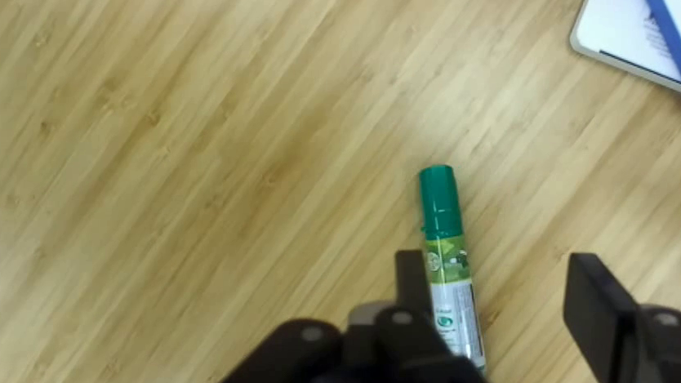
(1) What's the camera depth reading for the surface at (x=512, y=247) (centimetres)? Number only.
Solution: 29.1
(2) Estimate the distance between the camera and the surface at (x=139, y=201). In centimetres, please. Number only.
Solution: 31.0
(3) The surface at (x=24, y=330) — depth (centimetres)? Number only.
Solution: 31.7
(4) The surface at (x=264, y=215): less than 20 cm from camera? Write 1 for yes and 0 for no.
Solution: 0
